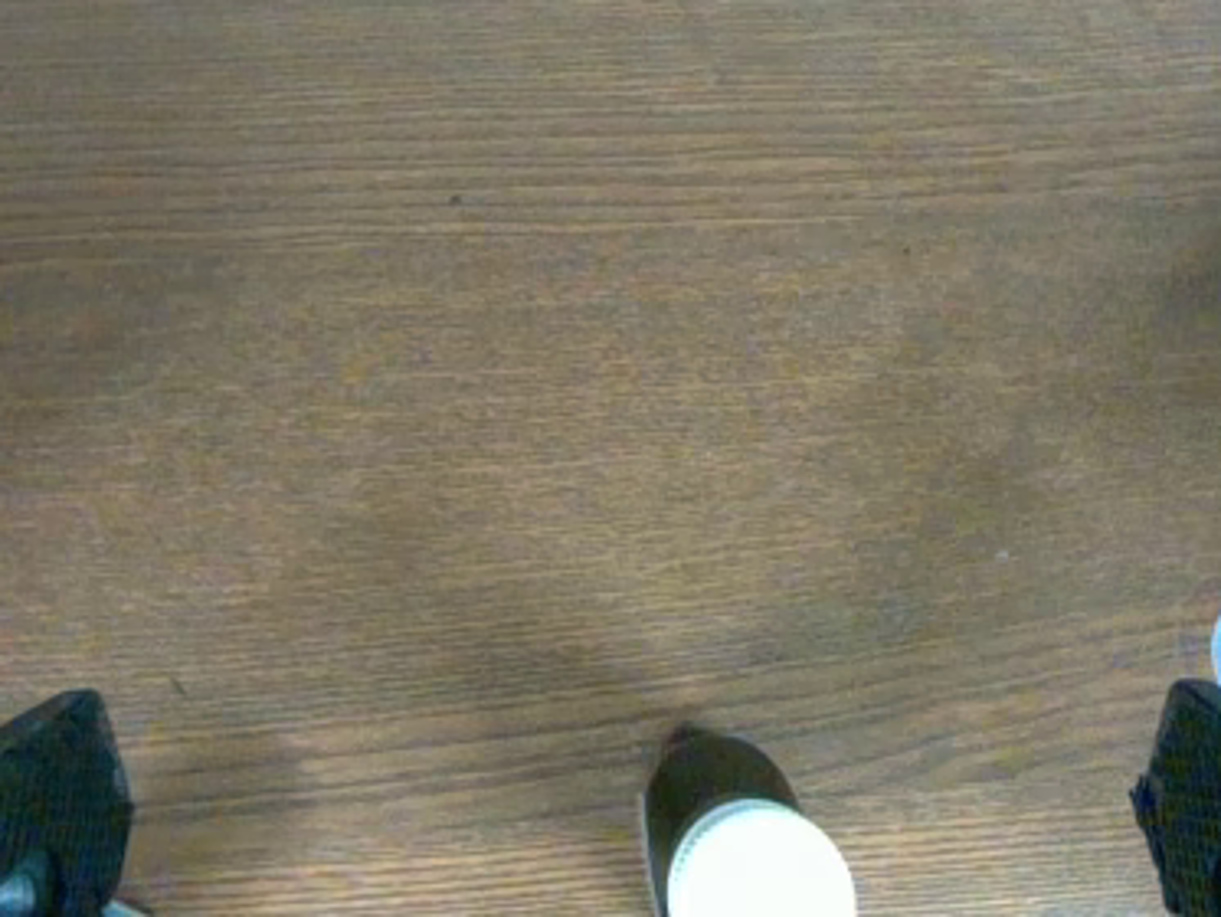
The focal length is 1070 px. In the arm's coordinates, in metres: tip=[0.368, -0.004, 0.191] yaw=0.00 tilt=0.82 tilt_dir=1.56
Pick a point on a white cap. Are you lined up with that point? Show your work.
White cap: at (761, 879)
Going straight down, the gripper lands at: (631, 768)
Offset right in the picture ≈ 0.021 m
Offset up in the picture ≈ -0.018 m
Picture right, in the arm's axes = (cos(yaw), sin(yaw)) = (cos(0.00), sin(0.00)) = (1.000, 0.000)
Picture up, in the arm's axes = (-sin(yaw), cos(yaw)) = (0.000, 1.000)
Move = offset right × picture right + offset up × picture up = 0.021 × (1.000, 0.000) + (-0.018) × (0.000, 1.000) = (0.021, -0.018) m
New position = tip + move = (0.368, -0.004) + (0.021, -0.018) = (0.389, -0.022) m
Distance to move = √(0.021² + (-0.018)²) = 0.028 m
Lined up (within 0.02 m)? 0.028 ≥ 0.02, so no
